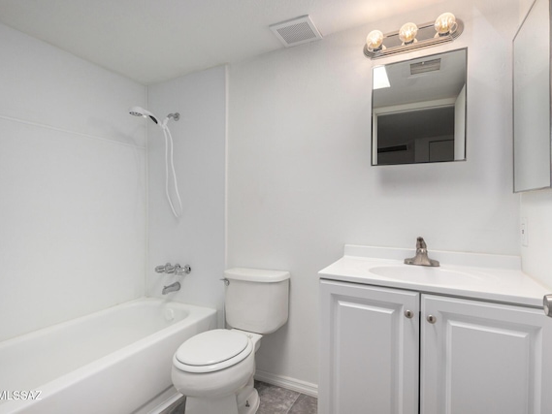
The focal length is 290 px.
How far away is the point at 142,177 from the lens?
2.51 meters

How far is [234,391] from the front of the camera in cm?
143

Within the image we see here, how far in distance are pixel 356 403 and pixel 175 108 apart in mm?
2346

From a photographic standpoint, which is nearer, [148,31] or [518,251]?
[518,251]

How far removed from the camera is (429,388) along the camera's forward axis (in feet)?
3.68

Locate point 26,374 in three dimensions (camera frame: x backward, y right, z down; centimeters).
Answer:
(-161, -142, 95)

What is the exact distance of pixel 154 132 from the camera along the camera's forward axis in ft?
8.20

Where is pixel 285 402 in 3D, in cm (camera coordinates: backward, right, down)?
(-180, 6, 121)

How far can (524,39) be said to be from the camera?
4.11 ft

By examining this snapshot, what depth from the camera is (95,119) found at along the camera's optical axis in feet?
7.07

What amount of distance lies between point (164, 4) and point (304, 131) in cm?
105

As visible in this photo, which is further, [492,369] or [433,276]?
[433,276]

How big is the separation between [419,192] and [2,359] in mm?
2460

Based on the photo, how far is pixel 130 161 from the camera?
2416mm

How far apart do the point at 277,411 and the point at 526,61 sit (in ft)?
6.99

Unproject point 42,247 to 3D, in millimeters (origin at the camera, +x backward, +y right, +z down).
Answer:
(-1834, -1508, 262)

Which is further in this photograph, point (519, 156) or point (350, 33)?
point (350, 33)

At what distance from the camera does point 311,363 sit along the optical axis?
1.89 m

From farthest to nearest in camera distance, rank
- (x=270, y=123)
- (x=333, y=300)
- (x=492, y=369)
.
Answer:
(x=270, y=123), (x=333, y=300), (x=492, y=369)

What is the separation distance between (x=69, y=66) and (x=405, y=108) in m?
2.23

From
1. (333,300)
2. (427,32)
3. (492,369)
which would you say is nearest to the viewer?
(492,369)

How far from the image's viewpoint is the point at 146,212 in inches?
99.8

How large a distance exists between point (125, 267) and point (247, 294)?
116 centimetres
